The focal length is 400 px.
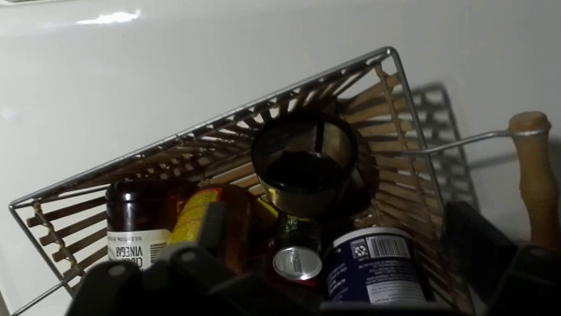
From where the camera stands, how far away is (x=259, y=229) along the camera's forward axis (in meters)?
0.428

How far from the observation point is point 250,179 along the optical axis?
0.423 m

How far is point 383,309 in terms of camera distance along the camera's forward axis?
0.097 metres

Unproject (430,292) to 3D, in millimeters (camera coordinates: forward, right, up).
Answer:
(333, 122, -111)

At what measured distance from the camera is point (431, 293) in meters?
0.333

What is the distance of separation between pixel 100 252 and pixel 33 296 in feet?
0.582

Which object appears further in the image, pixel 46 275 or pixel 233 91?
pixel 46 275

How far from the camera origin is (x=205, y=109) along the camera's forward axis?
402 mm

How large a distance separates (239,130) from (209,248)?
24.6cm

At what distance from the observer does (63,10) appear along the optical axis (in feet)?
1.230

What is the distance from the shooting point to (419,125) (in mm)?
288

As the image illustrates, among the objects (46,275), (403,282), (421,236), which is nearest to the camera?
(403,282)

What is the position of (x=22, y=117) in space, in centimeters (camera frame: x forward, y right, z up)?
(40.9, -27.0, 4.2)

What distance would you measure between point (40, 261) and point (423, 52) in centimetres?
48.1

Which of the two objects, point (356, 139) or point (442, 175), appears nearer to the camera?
point (356, 139)

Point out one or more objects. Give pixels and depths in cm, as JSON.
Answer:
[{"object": "black tin", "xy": [296, 253], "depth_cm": 34.1}, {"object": "basket", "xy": [390, 115], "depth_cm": 32.1}]

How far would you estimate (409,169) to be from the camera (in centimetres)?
31.8

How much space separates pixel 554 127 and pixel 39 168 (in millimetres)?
527
